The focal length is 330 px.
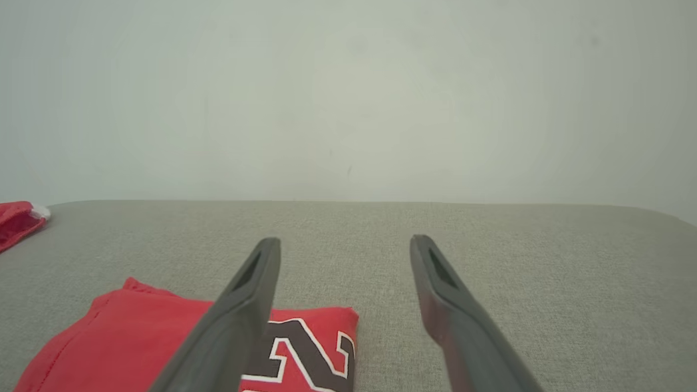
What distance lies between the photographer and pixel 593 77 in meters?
0.50

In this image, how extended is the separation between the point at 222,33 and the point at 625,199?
0.76 meters

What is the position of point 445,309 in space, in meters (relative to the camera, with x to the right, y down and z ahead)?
(0.024, 0.028, 0.077)

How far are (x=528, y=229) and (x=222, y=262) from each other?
0.34m

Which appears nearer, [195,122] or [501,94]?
[501,94]

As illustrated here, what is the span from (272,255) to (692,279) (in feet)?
1.24

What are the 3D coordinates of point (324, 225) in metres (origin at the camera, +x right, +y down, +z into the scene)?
(-0.028, 0.037, 0.398)

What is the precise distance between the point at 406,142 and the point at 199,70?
0.40 m

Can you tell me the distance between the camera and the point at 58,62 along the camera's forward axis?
27.14 inches

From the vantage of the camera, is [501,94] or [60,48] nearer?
[501,94]

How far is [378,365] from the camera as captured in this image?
210 mm

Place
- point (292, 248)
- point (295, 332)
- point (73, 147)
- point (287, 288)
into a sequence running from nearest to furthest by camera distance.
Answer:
1. point (295, 332)
2. point (287, 288)
3. point (292, 248)
4. point (73, 147)

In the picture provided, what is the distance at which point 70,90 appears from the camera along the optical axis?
2.317ft

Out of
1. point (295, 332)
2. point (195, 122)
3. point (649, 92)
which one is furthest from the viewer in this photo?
point (195, 122)

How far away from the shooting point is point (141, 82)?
26.18 inches

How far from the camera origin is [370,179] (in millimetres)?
635

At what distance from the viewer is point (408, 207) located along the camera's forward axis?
43.7 centimetres

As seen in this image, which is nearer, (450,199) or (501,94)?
(501,94)

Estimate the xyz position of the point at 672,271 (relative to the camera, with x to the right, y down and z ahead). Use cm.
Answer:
(30.2, 6.9, 27.7)

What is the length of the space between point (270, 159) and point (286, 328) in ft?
1.64

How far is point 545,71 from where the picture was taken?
51.5cm

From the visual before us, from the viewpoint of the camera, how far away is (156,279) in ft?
1.04

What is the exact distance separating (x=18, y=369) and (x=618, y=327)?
460mm
